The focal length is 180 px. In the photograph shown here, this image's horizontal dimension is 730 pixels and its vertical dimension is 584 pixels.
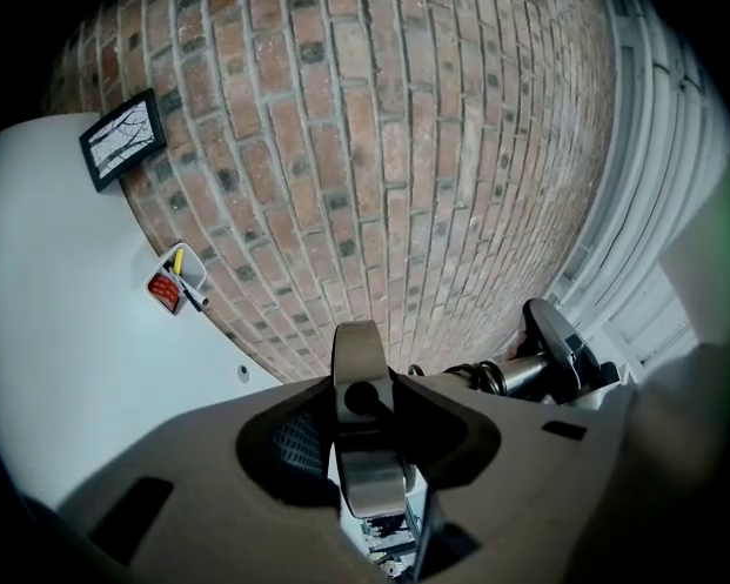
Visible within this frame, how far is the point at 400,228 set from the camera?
373 millimetres

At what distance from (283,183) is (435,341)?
0.88 metres

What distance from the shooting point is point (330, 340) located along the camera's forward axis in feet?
1.95

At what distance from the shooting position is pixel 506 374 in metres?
0.12

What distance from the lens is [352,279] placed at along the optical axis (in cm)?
43.6

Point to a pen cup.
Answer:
[176,276]

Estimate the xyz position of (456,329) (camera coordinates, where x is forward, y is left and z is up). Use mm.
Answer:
(826, -459, -189)

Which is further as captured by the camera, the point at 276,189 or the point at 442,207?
the point at 442,207

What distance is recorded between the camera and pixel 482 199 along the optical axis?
36.5 centimetres

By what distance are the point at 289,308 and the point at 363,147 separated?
0.40 meters

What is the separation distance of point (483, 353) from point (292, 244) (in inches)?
69.26

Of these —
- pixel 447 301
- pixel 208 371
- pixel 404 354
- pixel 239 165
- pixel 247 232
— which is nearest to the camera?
pixel 239 165

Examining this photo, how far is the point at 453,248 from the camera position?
1.486 ft

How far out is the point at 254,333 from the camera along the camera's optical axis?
47.4 cm

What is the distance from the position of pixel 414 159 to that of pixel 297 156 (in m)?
0.20

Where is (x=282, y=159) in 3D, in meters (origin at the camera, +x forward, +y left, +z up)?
(0.229, 0.130, 0.211)

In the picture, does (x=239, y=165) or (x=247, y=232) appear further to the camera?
(x=247, y=232)

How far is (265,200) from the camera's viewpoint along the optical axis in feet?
0.86
